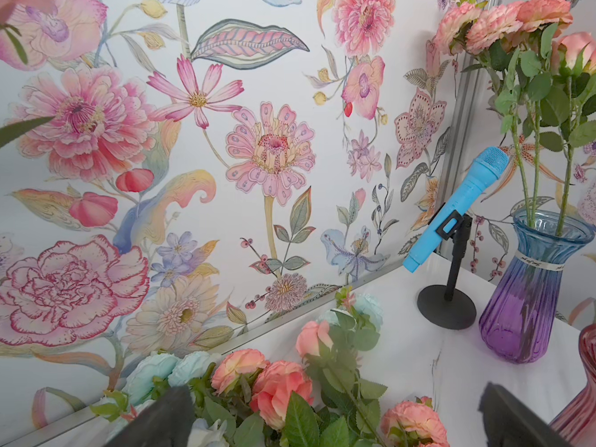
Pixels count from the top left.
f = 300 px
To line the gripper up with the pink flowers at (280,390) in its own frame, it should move 66 millimeters left and 217 millimeters down.
